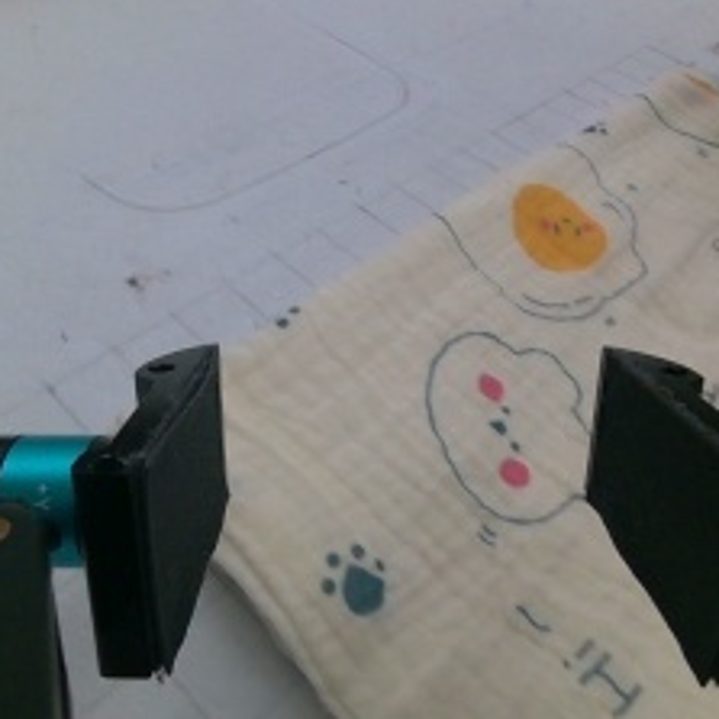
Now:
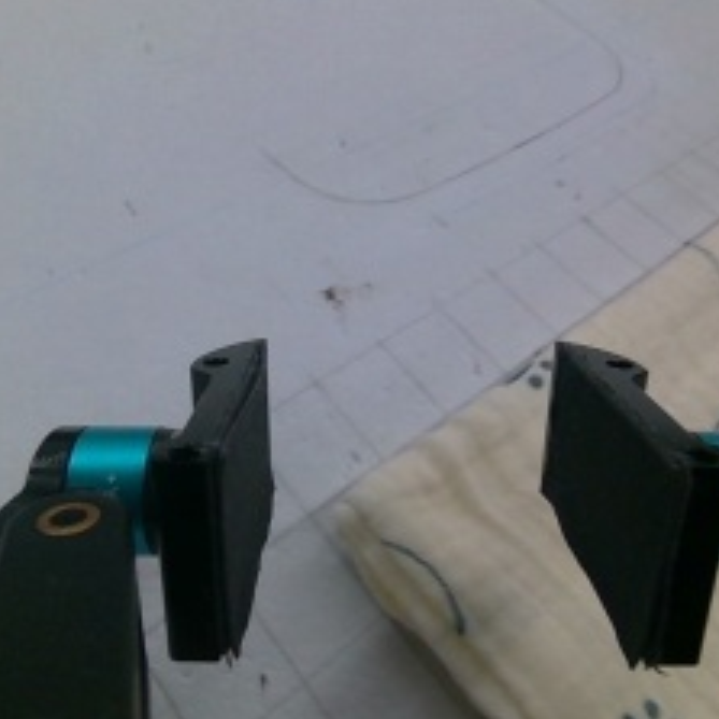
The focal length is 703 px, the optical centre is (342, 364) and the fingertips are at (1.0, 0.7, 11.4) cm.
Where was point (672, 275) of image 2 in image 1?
[412, 238]
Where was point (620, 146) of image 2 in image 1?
[399, 150]
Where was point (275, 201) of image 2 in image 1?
[91, 214]
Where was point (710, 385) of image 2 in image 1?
[439, 317]
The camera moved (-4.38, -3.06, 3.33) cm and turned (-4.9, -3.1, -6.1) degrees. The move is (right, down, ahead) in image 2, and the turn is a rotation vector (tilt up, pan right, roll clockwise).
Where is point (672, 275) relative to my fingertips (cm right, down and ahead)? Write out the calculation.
Match in image 1: (412, 238)
Lens distortion: small
Without the rotation = (412, 238) rotated by (4.9, 3.1, 6.1) degrees = (469, 184)
Disparity in x = 469 - 672 = -203 px
Pixels from centre = 469 - 342 = 127 px
Depth = (focal length * move right - pixels from centre * move ahead) / disparity = (703 * (-4.38) - 127 * 3.33) / (-203) = (-3079.14 - 422.91) / (-203) = -3502.05 / (-203) = 17.3 cm
Right of the camera = (x - centre x) * depth / focal length = (672 - 342) * 17.3 / 703 = 8.1 cm
Down from the camera = (y - centre y) * depth / focal length = (275 - 364) * 17.3 / 703 = -2.2 cm
From the fingertips = (right, down, depth) - fingertips = (8.1, -2.2, 17.3) - (1.0, 0.7, 11.4) = (7.1, -2.9, 5.9) cm
Between the fingers? no
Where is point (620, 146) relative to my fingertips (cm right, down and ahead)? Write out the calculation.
Match in image 1: (399, 150)
Lens distortion: small
Without the rotation = (399, 150) rotated by (4.9, 3.1, 6.1) degrees = (466, 90)
Disparity in x = 466 - 620 = -154 px
Pixels from centre = 466 - 342 = 124 px
Depth = (focal length * move right - pixels from centre * move ahead) / disparity = (703 * (-4.38) - 124 * 3.33) / (-154) = (-3079.14 - 412.92) / (-154) = -3492.06 / (-154) = 22.7 cm
Right of the camera = (x - centre x) * depth / focal length = (620 - 342) * 22.7 / 703 = 9.0 cm
Down from the camera = (y - centre y) * depth / focal length = (146 - 364) * 22.7 / 703 = -7.0 cm
From the fingertips = (right, down, depth) - fingertips = (9.0, -7.0, 22.7) - (1.0, 0.7, 11.4) = (8.0, -7.7, 11.3) cm
Between the fingers? no
